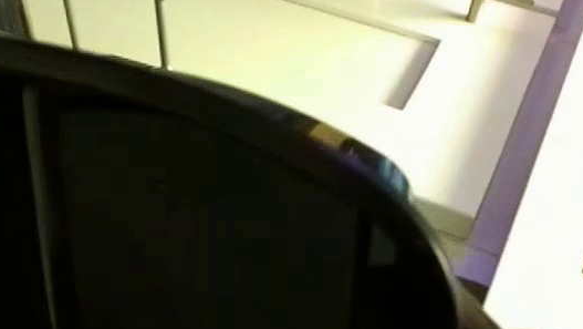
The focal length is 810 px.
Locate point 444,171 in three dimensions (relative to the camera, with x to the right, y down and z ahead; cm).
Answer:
(9.1, 0.5, 49.1)

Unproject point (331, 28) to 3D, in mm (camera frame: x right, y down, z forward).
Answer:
(27, -93, 579)

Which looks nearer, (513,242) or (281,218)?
(281,218)

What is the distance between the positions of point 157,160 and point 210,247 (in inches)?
0.87

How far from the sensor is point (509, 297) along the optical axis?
400mm

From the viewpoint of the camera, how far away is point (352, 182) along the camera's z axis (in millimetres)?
137

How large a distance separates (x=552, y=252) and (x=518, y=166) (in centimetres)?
7.5

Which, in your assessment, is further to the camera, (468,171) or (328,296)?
(468,171)

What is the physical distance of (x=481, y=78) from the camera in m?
0.548

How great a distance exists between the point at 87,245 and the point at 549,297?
0.282 meters

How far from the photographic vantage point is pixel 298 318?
174 millimetres

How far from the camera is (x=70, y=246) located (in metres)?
0.188

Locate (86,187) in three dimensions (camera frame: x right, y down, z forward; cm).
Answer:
(-4.5, 0.5, 17.9)

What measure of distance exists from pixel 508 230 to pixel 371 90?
143 millimetres

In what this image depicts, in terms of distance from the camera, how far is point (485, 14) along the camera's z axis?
1.930ft

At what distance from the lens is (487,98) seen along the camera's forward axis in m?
0.535

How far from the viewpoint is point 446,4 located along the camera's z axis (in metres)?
0.593

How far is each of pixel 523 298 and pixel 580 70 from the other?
0.606 feet

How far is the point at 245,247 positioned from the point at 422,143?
35.1cm

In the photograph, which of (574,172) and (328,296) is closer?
(328,296)

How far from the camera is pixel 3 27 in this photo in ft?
1.310
